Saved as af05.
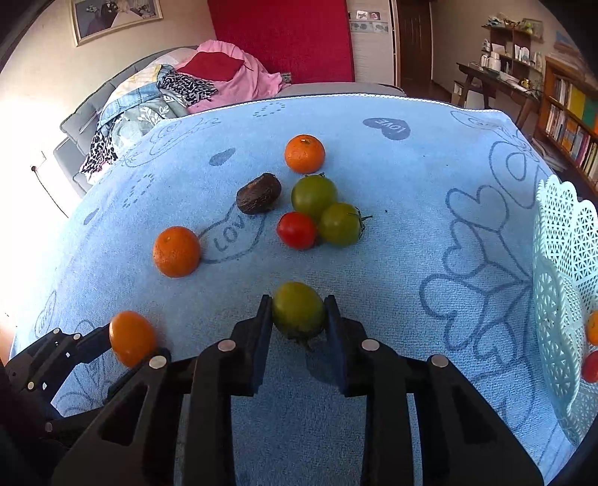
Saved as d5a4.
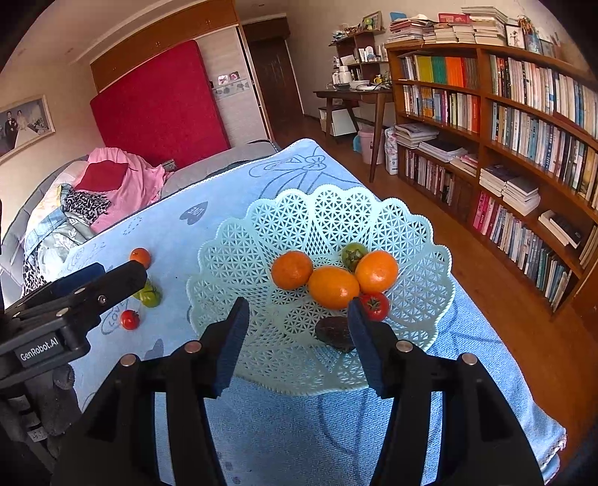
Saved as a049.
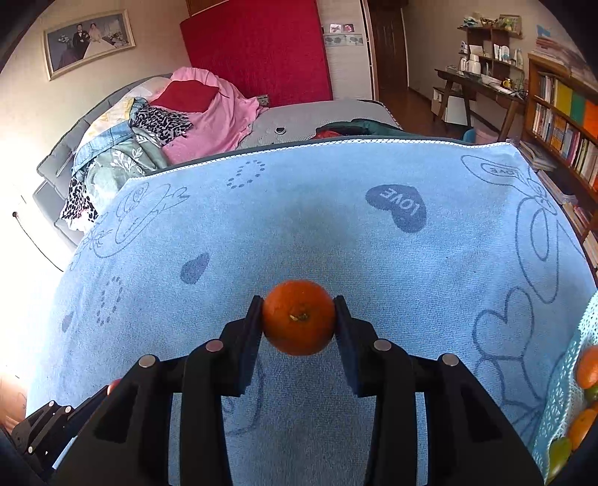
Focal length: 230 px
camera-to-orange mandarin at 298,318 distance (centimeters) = 10
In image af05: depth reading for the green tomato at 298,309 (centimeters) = 11
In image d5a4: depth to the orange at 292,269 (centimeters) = 20
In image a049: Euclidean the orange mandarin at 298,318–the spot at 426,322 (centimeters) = 11
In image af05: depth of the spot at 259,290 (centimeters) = 15
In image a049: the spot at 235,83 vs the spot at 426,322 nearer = spot at 426,322
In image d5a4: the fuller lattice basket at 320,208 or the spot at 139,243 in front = fuller lattice basket at 320,208
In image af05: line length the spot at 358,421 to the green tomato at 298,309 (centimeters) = 7
